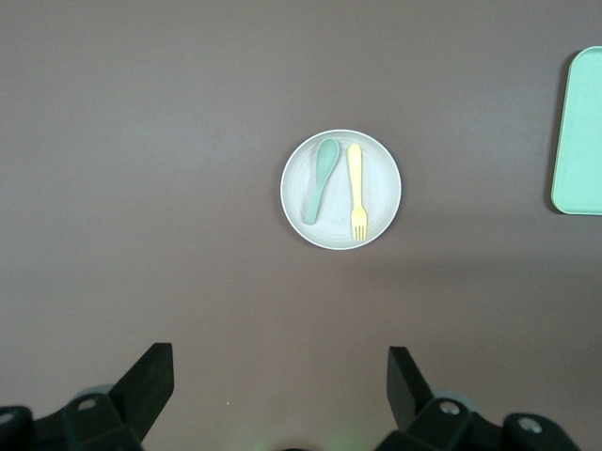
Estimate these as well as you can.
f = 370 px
- How broad is the plate at 381,187, in mm? Roughly is fine.
- 204 millimetres
- How far is the fork from me, looking through this camera, in mm? Roughly is fine.
- 610 millimetres
